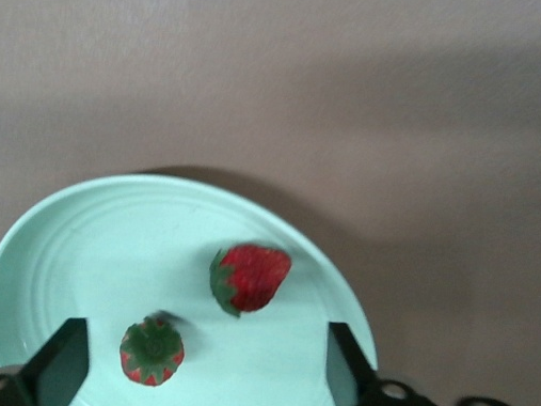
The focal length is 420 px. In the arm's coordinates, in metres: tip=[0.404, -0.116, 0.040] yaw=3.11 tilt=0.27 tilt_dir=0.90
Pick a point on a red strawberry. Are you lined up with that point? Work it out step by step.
Red strawberry: pixel (248, 272)
Going straight down, the gripper lands at: (218, 314)
Gap right in the picture ≈ 0.013 m
Gap up in the picture ≈ 0.021 m
Picture right, in the arm's axes = (cos(yaw), sin(yaw)) = (cos(3.11), sin(3.11)) = (-1.000, 0.032)
Picture up, in the arm's axes = (-sin(yaw), cos(yaw)) = (-0.032, -1.000)
Move = gap right × picture right + gap up × picture up = 0.013 × (-1.000, 0.032) + 0.021 × (-0.032, -1.000) = (-0.014, -0.021) m
Target = tip + move = (0.404, -0.116) + (-0.014, -0.021) = (0.390, -0.137) m
Length of the move = √((-0.014)² + (-0.021)²) = 0.025 m
Lined up (within 0.02 m)? 0.025 ≥ 0.02, so no
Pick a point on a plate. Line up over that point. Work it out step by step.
Plate: pixel (115, 249)
Going straight down, the gripper lands at: (218, 314)
Gap right in the picture ≈ -0.058 m
Gap up in the picture ≈ 0.017 m
Picture right, in the arm's axes = (cos(yaw), sin(yaw)) = (cos(3.11), sin(3.11)) = (-1.000, 0.032)
Picture up, in the arm's axes = (-sin(yaw), cos(yaw)) = (-0.032, -1.000)
Move = gap right × picture right + gap up × picture up = -0.058 × (-1.000, 0.032) + 0.017 × (-0.032, -1.000) = (0.057, -0.019) m
Target = tip + move = (0.404, -0.116) + (0.057, -0.019) = (0.461, -0.135) m
Length of the move = √(0.057² + (-0.019)²) = 0.060 m
Lined up before the move (within 0.02 m)? 0.060 ≥ 0.02, so no
